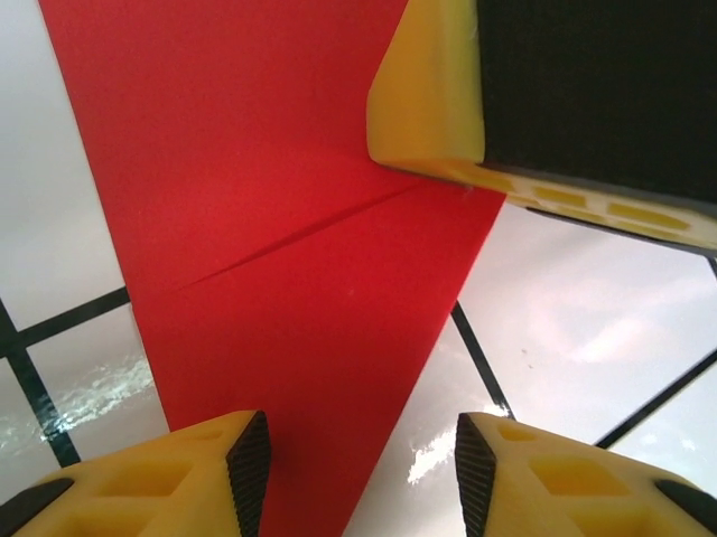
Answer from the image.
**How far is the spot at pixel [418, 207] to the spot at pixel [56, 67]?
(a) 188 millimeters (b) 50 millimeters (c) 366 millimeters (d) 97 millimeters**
d

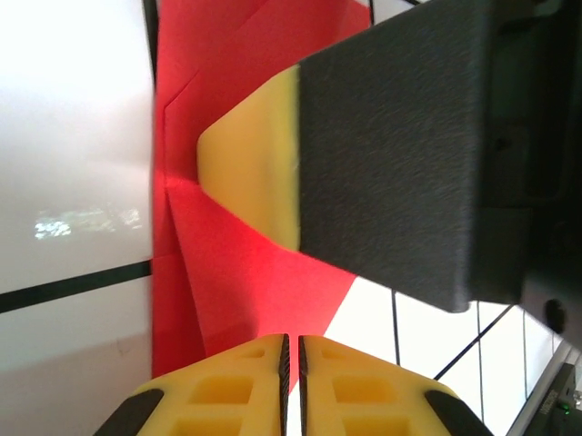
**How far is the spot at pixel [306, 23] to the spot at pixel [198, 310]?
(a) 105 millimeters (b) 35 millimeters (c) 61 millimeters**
a

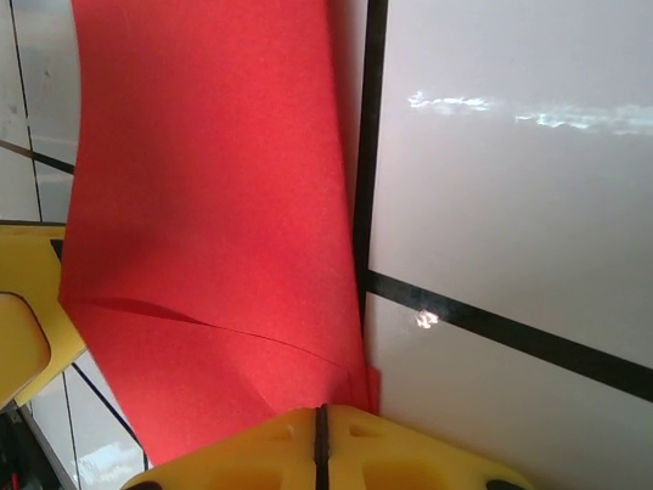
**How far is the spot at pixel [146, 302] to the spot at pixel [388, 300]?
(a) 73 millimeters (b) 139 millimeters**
a

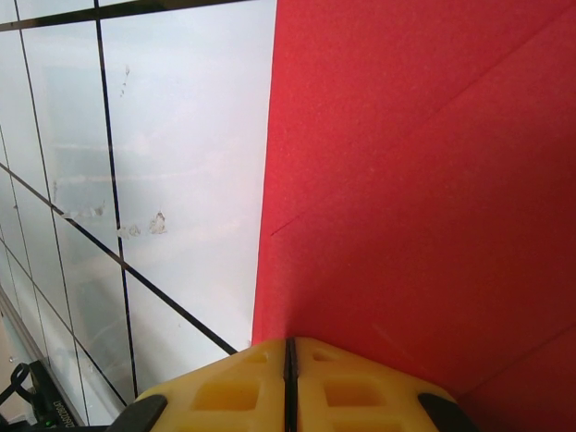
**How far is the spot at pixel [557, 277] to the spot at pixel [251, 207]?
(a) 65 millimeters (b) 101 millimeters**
a

